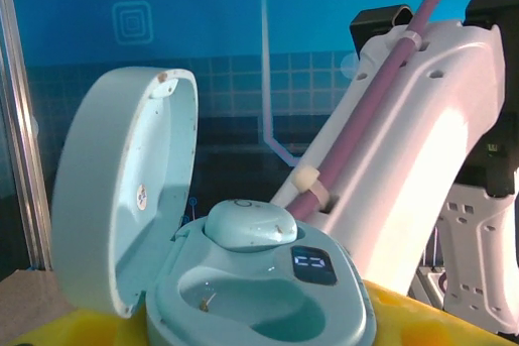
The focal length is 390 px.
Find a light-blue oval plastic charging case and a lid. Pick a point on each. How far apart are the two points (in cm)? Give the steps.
Light-blue oval plastic charging case: pixel (261, 318), depth ≈ 6.8 cm
Lid: pixel (134, 188), depth ≈ 8.0 cm
Gap in the image plane ≈ 3.4 cm
Depth gap = 8.0 − 6.8 = 1.2 cm
Straight-line distance = √(gap in the image plane² + depth gap²) = √(3.4² + 1.2²) = 3.6 cm
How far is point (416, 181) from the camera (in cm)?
14.8
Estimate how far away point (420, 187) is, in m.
0.150
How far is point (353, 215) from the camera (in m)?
0.135
